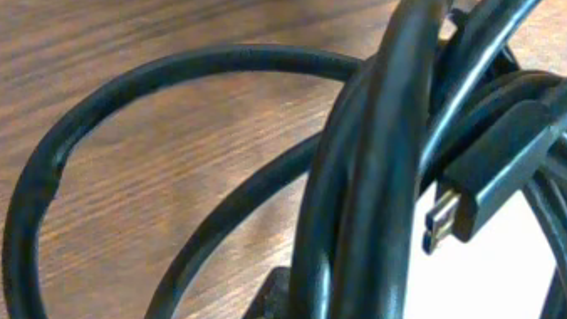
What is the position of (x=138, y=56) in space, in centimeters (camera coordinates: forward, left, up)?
(18.8, 4.9, 3.5)

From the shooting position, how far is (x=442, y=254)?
240 millimetres

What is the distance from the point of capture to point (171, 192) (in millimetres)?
193

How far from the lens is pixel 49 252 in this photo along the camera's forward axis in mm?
178

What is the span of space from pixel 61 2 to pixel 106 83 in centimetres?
3.4

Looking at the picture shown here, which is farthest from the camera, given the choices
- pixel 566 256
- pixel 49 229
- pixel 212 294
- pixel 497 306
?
pixel 497 306

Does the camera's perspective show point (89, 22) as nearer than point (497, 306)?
Yes

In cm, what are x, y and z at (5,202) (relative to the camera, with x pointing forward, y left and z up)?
(17.3, 8.3, -1.2)

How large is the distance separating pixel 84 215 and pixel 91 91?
40mm

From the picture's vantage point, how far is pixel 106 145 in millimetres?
184

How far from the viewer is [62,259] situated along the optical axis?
179 millimetres

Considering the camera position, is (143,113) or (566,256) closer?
(566,256)

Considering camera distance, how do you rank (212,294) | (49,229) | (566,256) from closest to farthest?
(566,256) → (49,229) → (212,294)

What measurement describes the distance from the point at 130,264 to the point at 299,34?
0.104m

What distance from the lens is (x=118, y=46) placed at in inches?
7.30

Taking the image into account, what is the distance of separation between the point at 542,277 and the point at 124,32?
0.738ft

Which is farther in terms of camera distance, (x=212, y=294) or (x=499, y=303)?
(x=499, y=303)

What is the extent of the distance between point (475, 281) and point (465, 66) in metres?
0.186

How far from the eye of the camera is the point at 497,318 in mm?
254

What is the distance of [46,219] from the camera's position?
177 mm

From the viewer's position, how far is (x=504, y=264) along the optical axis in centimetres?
25.6

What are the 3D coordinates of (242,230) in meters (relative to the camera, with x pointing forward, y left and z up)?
(0.203, 0.014, -0.025)
